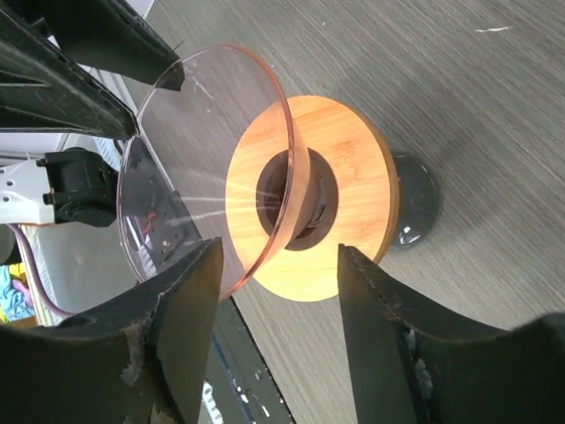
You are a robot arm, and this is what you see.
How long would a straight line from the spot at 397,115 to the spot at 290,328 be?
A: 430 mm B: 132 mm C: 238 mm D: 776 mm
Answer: C
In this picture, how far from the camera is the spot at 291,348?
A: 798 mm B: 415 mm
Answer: B
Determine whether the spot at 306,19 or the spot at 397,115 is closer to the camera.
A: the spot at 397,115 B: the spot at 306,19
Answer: A
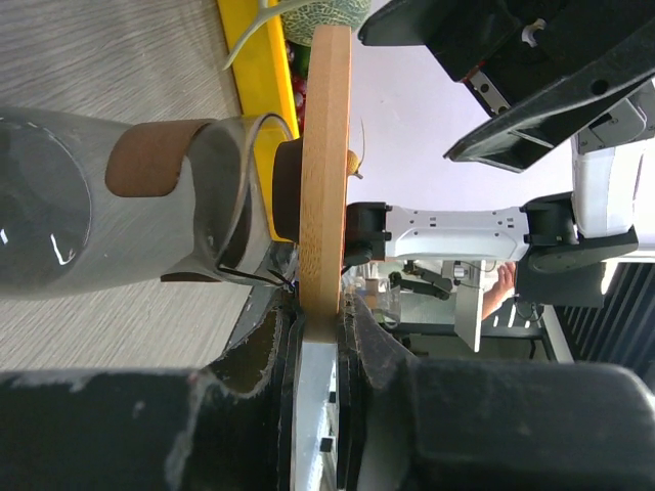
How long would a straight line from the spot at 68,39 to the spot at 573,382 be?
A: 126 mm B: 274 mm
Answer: B
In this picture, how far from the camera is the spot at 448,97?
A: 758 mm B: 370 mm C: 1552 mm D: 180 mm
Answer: A
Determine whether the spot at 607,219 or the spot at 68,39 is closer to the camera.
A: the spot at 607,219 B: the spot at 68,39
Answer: B
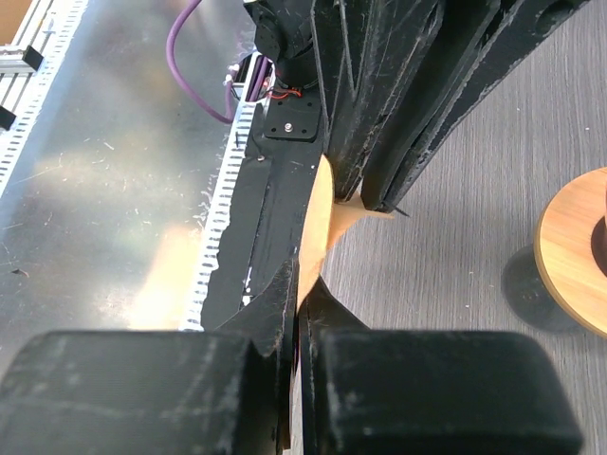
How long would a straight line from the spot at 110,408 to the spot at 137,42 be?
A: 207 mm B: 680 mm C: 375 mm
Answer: B
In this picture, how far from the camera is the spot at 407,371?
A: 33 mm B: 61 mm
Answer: A
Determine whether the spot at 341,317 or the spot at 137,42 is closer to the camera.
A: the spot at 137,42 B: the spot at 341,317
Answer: B
